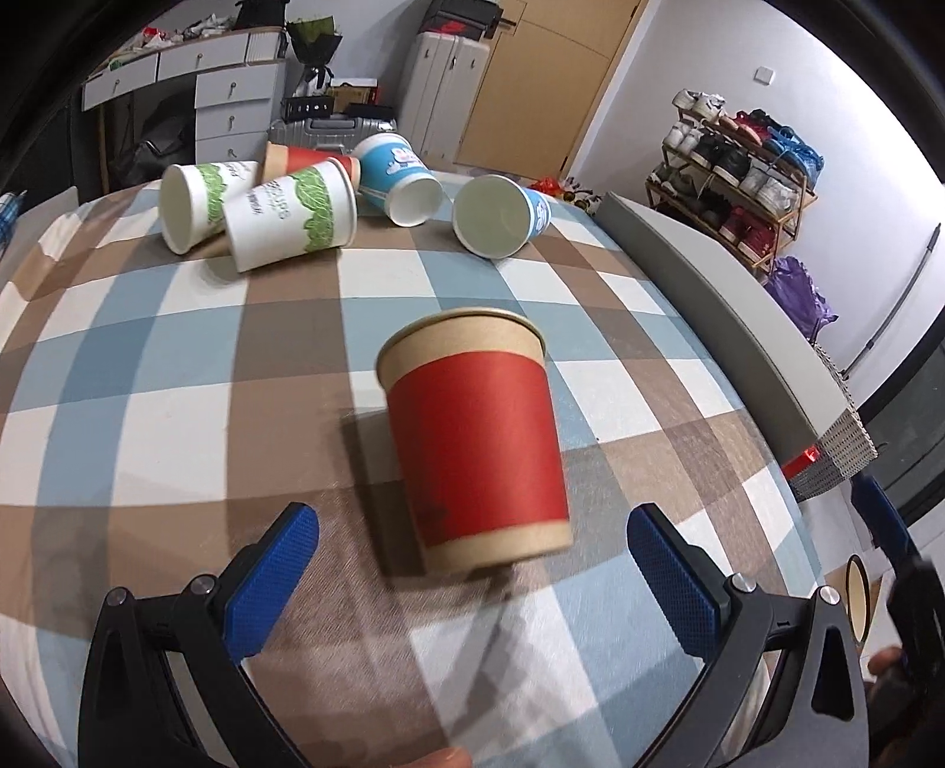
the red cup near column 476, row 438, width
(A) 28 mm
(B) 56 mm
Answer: (B) 56 mm
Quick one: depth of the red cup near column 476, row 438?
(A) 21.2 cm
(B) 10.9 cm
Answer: (B) 10.9 cm
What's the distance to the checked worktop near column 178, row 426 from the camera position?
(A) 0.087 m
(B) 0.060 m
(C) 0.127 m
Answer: (C) 0.127 m
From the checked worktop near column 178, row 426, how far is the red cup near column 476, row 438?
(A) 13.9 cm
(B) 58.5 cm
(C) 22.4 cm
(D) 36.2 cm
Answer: (A) 13.9 cm
